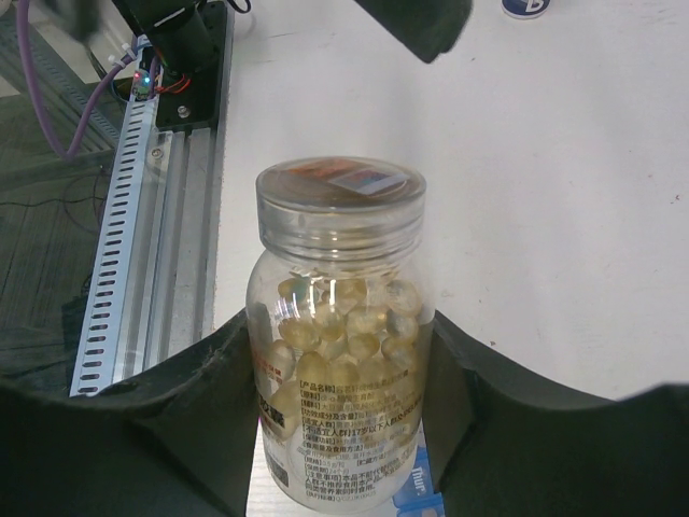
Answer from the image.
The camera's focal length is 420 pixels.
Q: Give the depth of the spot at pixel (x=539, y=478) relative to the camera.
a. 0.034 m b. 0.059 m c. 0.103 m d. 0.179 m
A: b
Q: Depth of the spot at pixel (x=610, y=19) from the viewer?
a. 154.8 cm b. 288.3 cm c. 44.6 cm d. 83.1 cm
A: c
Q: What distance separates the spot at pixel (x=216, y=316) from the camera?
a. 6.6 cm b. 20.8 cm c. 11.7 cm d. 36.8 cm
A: d
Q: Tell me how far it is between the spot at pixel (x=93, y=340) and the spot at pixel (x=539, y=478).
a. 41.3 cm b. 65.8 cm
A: a
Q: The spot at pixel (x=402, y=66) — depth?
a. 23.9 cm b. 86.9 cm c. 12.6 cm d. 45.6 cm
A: d
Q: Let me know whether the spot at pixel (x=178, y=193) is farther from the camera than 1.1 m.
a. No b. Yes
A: a
